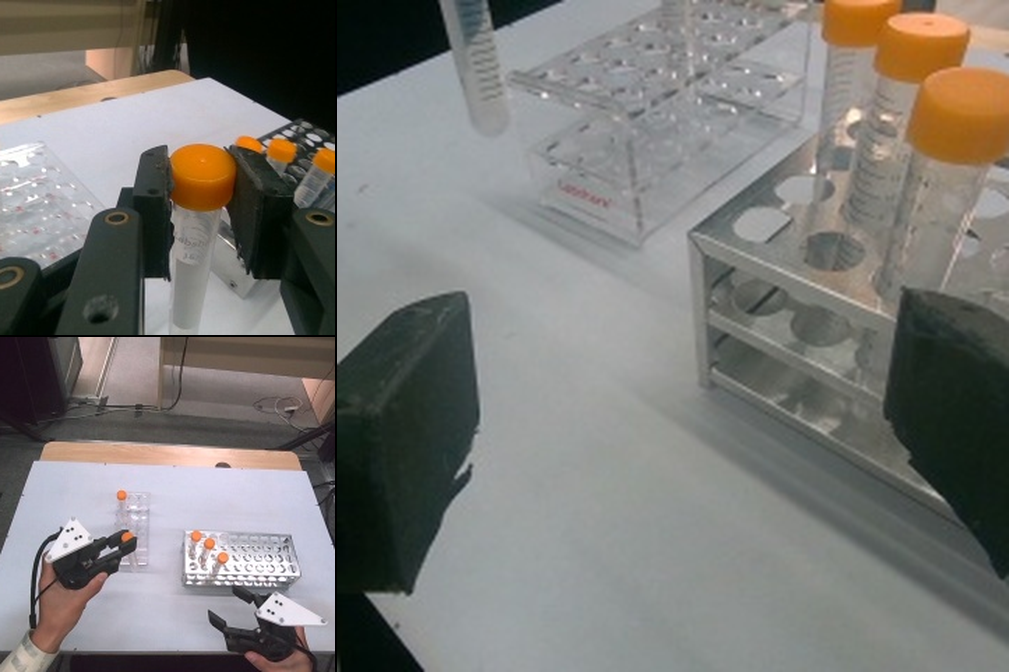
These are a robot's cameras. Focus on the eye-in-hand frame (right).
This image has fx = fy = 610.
From the viewpoint of this photo, the point at x=540, y=493 is 8 inches away.
The distance between the lens and the point at x=604, y=533 is 8 inches.
The point at x=486, y=62 and the point at x=540, y=493 sit about 6 inches from each other.
Comparing the point at x=486, y=62 and the point at x=998, y=441, the smaller distance from the camera belongs to the point at x=998, y=441.
Measured from the camera, the point at x=649, y=412 is 9 inches away.
The point at x=593, y=247 has a depth from the camera of 12 inches.
Straight-line distance, the point at x=660, y=491 to the point at x=604, y=533: 1 inch.
